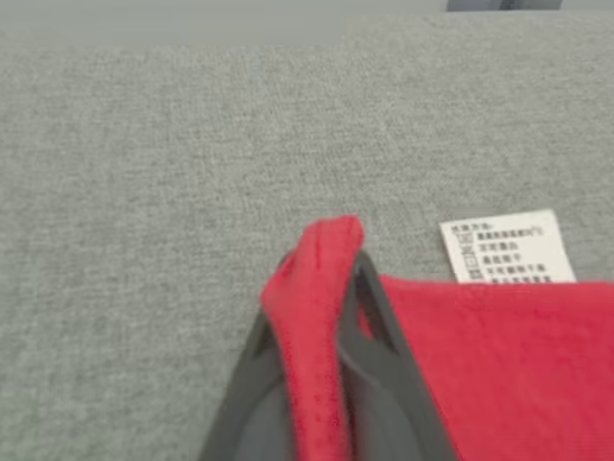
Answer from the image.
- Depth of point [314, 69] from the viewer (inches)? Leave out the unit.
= 7.1
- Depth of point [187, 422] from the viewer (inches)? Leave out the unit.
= 3.9
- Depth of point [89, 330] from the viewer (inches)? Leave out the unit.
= 4.4
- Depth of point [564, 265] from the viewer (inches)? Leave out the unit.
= 4.8
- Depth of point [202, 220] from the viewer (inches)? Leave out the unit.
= 5.1
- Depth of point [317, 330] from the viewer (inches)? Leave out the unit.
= 3.3
